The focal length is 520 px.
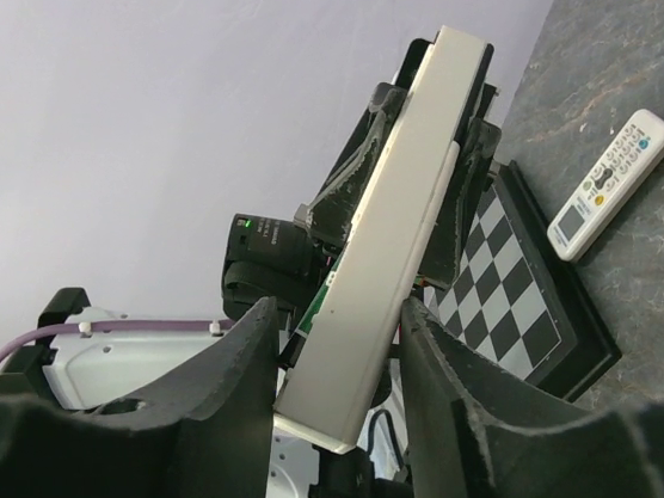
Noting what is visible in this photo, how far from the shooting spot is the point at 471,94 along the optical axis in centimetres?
17.5

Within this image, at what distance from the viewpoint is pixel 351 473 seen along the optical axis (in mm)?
483

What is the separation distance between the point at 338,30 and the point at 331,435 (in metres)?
0.674

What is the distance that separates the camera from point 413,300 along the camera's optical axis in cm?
13.8

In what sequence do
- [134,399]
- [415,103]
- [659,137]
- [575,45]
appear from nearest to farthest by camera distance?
[134,399], [415,103], [659,137], [575,45]

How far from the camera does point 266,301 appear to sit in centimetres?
14.3

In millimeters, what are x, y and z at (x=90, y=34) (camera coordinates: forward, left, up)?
(666, 309, 276)

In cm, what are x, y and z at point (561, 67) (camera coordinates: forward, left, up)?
(58.0, -26.3, 20.8)

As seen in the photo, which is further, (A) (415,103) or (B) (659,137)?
(B) (659,137)

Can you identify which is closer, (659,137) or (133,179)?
(659,137)

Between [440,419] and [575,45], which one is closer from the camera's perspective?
[440,419]

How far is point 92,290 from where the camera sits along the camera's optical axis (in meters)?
0.740

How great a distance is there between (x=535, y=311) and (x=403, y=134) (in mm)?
307

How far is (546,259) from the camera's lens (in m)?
0.439

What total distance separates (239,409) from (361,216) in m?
0.079

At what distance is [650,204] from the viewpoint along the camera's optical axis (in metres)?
0.387

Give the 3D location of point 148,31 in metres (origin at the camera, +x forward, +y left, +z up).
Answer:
(0.674, 0.238, 0.283)

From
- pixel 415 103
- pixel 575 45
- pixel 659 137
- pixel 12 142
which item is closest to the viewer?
pixel 415 103

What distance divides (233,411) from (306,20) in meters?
0.701

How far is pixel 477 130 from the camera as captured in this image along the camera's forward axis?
0.167 meters

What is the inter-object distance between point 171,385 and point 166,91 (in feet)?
2.227

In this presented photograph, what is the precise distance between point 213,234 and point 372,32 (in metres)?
0.360

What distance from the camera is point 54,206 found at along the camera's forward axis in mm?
708
